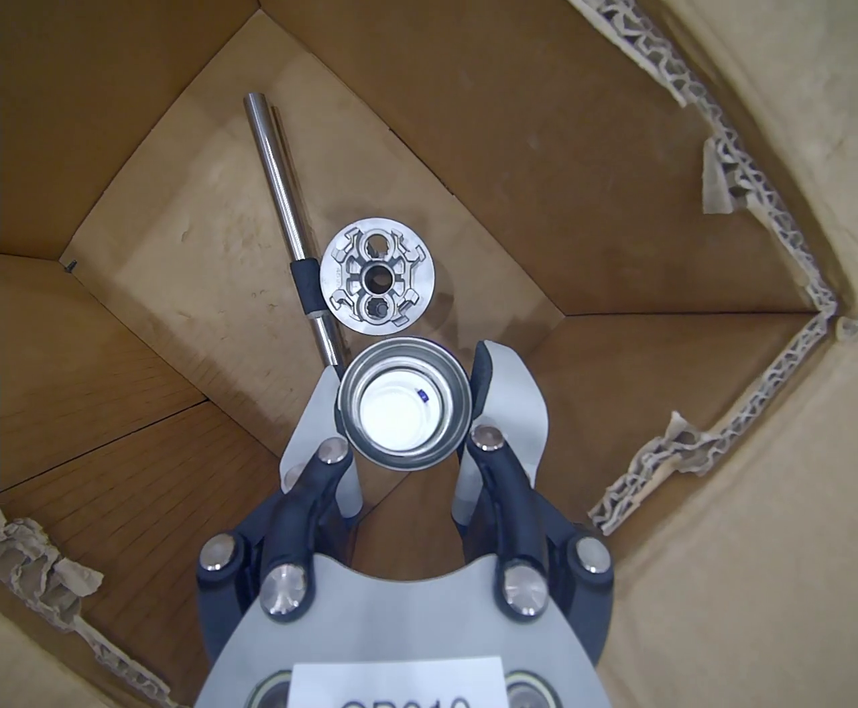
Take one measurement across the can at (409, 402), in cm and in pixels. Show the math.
Real span ≈ 3.8 cm
Endpoints: (340, 416), (470, 390)
Span in pixels = sqrt((470 - 340)^2 + (416 - 390)^2) = 133 px
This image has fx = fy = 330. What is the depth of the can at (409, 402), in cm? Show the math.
Depth = focal length * real span / span in pixels = 330 * 3.8 / 133 = 9.4 cm
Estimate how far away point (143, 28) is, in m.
0.14
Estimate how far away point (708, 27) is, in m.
0.06
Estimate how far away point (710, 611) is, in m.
0.09
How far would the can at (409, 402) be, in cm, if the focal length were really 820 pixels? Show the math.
Depth = focal length * real span / span in pixels = 820 * 3.8 / 133 = 23.4 cm
